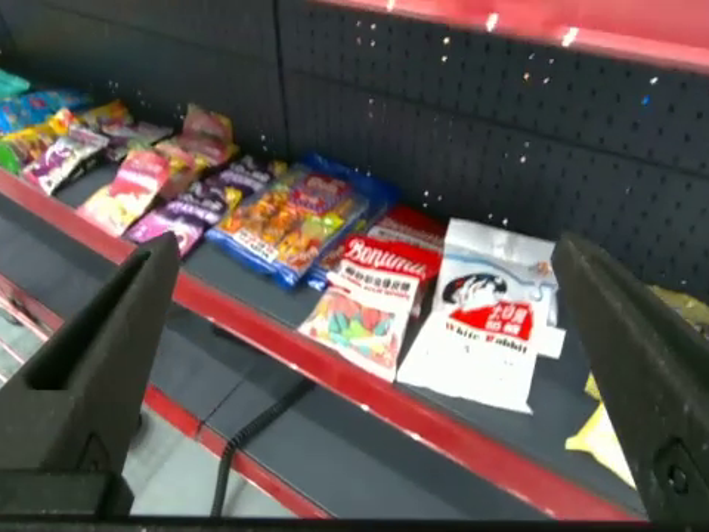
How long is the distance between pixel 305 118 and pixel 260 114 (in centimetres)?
9.4

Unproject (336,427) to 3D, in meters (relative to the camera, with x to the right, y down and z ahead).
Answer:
(-0.034, 0.304, 0.910)

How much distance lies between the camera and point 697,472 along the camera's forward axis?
7.7 cm

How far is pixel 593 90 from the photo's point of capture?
20.70 inches

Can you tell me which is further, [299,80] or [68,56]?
[68,56]

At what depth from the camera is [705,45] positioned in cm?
20.1

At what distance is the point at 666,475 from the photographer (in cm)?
8.5

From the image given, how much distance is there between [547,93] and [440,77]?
126 millimetres

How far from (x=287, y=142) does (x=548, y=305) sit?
48.8 centimetres

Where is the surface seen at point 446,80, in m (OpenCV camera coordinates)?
(0.113, -0.226, 0.599)

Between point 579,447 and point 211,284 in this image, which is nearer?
point 579,447

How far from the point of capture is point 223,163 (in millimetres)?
830

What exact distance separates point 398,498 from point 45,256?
103.9cm

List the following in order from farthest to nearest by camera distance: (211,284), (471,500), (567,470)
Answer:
(471,500) > (211,284) > (567,470)

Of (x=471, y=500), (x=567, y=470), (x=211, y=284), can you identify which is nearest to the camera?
(x=567, y=470)

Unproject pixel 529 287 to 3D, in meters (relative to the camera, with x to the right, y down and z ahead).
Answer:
(0.200, 0.025, 0.566)

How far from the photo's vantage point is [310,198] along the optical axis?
70.1cm

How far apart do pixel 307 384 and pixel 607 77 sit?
718 mm

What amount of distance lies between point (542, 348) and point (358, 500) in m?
0.472

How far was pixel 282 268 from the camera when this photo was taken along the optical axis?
2.004 ft

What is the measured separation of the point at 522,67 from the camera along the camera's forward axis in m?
0.545

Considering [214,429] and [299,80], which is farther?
[214,429]

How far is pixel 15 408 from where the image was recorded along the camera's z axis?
0.072 metres
